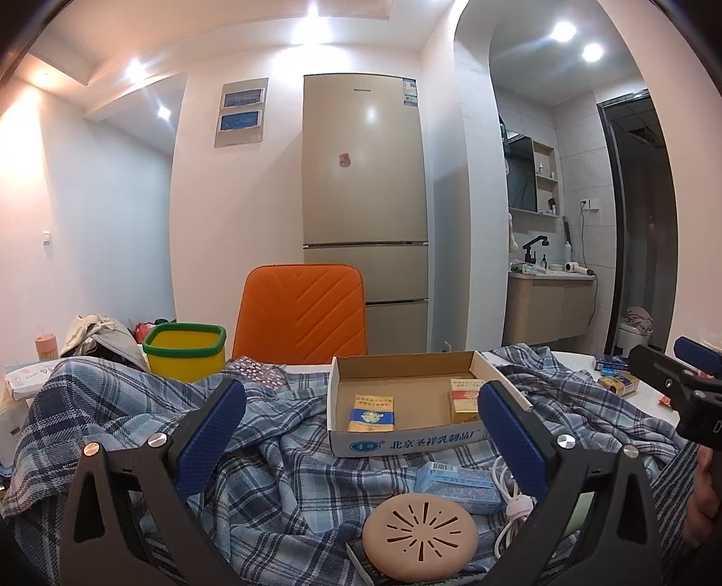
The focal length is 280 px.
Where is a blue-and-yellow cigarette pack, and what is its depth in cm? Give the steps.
Location: (371, 414)
Edge pixels: (350, 413), (394, 413)
Apparent size = 394 − 350 = 44 px
Physical size ≈ 5.2 cm
Depth = focal length × physical size ÷ apparent size = 280 × 5.2 ÷ 44 = 33.1 cm
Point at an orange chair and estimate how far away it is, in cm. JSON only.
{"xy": [303, 311], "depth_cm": 70.9}
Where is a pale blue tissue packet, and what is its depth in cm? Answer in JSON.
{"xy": [456, 489], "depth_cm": 18.3}
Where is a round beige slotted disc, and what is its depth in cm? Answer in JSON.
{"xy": [420, 534], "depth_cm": 13.6}
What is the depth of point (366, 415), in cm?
31.0
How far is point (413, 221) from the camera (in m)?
1.108
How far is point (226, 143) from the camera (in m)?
1.371
